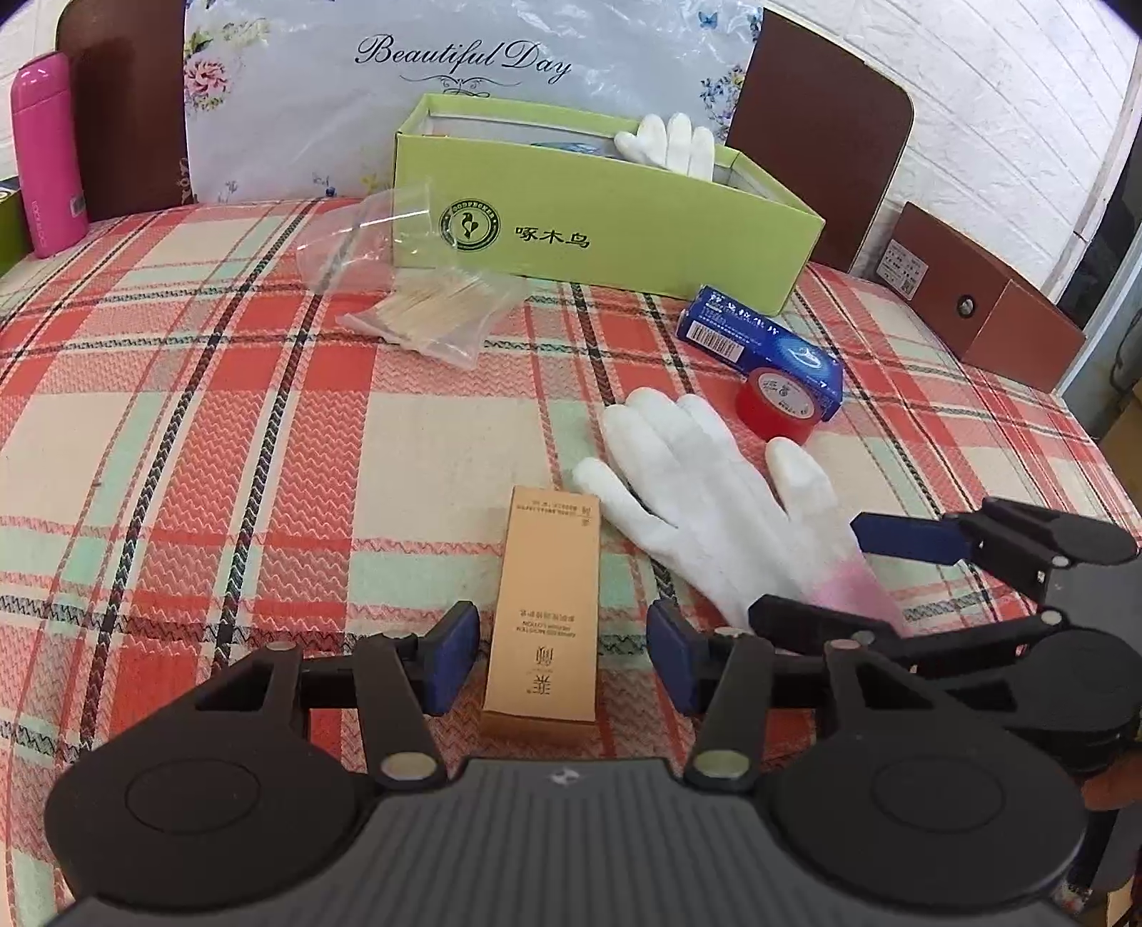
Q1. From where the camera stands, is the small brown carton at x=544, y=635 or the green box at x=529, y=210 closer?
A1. The small brown carton

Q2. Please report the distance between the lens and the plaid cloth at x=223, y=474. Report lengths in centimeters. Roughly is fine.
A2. 18 cm

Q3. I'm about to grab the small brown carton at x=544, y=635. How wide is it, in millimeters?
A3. 30 mm

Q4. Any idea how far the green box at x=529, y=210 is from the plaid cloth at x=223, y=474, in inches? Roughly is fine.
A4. 9 in

